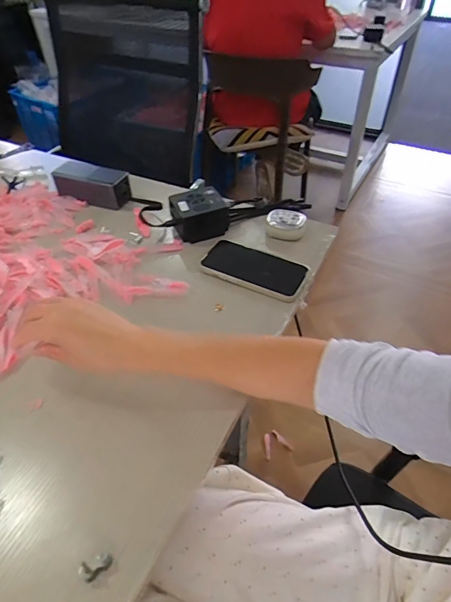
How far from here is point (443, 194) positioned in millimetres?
2373

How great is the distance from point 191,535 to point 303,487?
0.814 meters

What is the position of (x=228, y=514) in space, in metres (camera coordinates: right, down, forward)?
(0.003, 0.213, 0.396)

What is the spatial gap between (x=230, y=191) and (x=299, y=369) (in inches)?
72.10

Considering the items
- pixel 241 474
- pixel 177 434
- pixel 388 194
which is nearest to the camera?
pixel 177 434

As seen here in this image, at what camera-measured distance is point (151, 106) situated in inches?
71.82

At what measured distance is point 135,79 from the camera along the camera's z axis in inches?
72.30

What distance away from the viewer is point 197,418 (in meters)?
0.419

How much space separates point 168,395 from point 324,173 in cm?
214.6

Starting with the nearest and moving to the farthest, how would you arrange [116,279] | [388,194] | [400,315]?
[116,279] → [400,315] → [388,194]

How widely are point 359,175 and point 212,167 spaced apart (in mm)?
1105

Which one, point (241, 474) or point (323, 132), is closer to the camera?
point (241, 474)

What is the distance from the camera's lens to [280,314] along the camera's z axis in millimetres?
504

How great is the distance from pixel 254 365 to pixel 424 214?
85.97 inches

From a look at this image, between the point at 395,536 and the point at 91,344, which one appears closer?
the point at 91,344

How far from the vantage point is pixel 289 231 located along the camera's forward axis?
600 mm

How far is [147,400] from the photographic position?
419 mm

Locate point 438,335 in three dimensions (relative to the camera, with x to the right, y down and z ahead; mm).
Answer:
(869, 140, 1619)

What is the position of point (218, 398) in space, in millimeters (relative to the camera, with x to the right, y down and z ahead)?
(-8, 105, 425)

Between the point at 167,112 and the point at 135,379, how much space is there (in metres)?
1.709

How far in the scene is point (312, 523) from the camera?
0.426 metres

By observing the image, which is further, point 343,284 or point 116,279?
point 343,284

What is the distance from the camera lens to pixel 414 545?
441 millimetres
